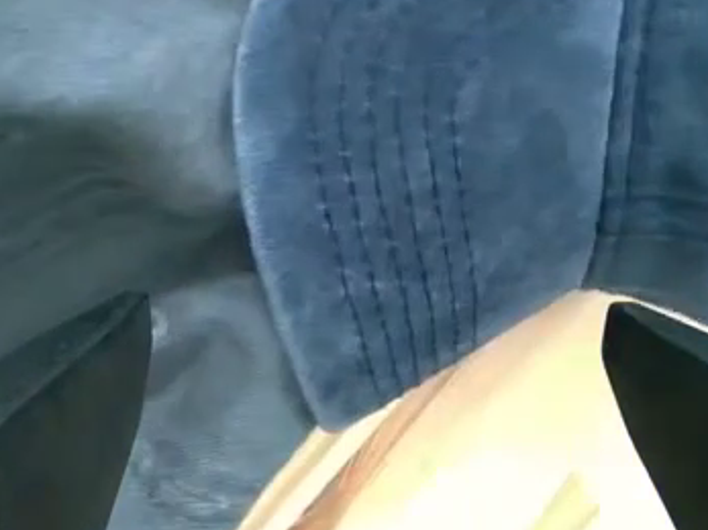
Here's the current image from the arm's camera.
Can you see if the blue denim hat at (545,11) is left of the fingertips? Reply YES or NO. NO
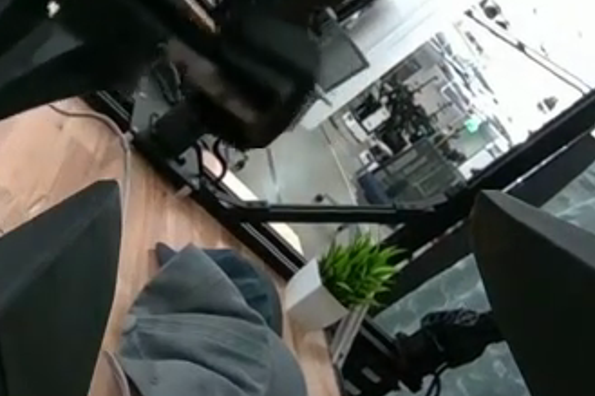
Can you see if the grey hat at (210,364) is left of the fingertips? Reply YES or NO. YES
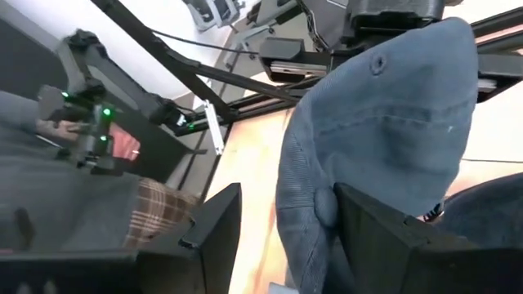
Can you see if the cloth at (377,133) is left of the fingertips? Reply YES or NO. NO
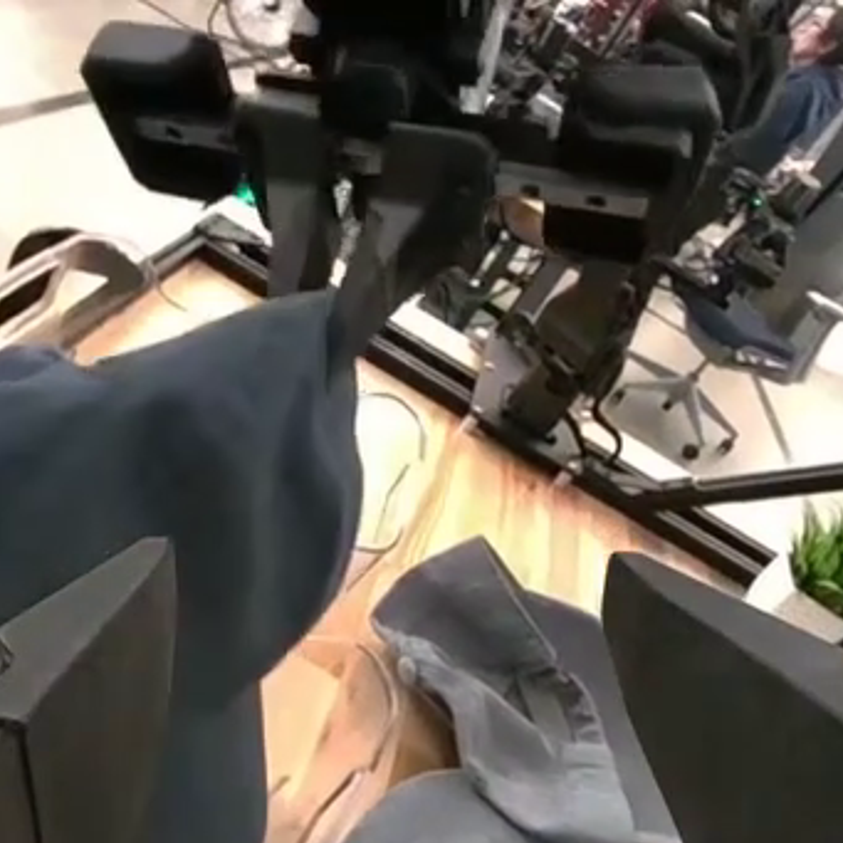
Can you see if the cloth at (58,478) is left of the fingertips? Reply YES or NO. YES
